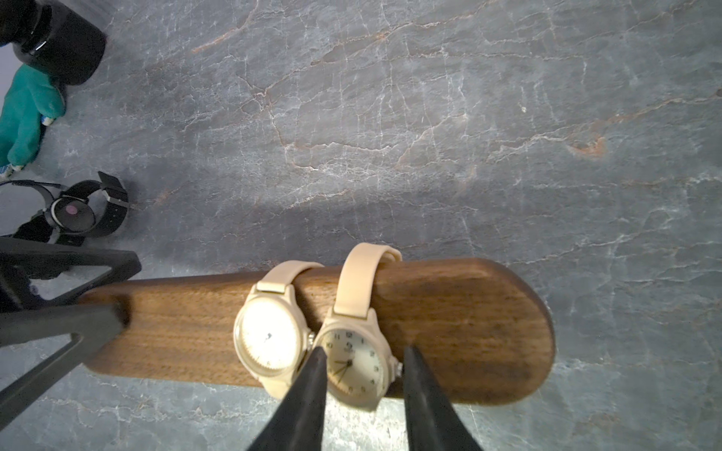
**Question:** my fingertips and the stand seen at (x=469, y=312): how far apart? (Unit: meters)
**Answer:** ~0.042 meters

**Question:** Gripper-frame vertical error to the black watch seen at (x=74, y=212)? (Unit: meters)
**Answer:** 0.029 meters down

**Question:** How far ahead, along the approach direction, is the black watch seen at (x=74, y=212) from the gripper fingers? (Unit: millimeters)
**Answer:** ~184 millimeters

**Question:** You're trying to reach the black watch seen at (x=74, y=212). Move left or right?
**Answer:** left

